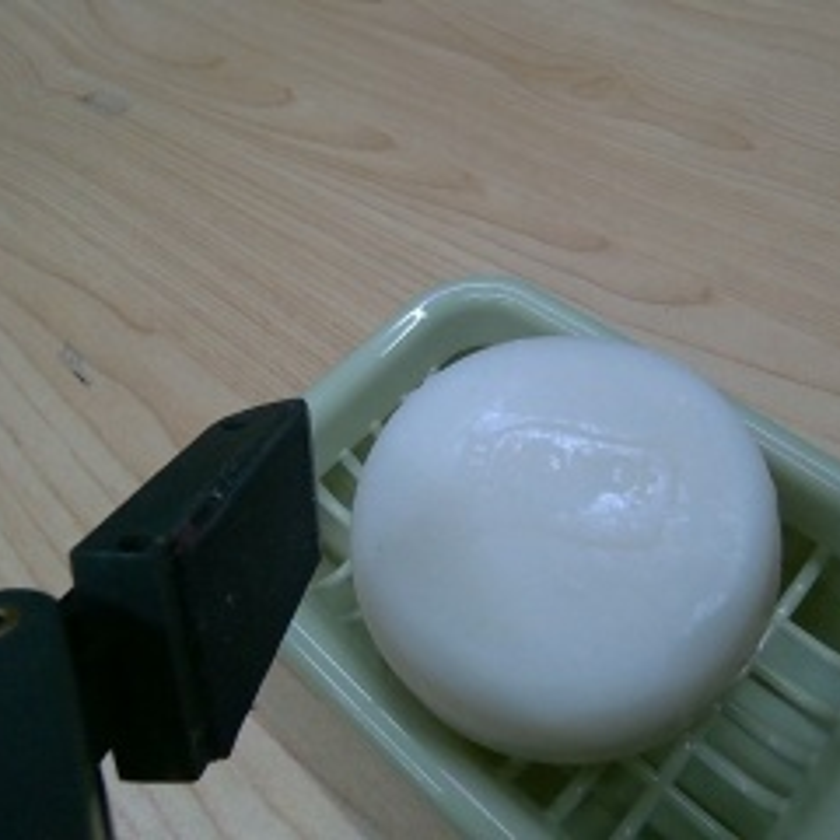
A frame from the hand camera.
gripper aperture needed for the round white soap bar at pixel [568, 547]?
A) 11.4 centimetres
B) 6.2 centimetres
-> B
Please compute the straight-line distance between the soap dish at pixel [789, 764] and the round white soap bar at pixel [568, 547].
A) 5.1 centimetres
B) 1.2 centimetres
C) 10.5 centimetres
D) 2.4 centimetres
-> A
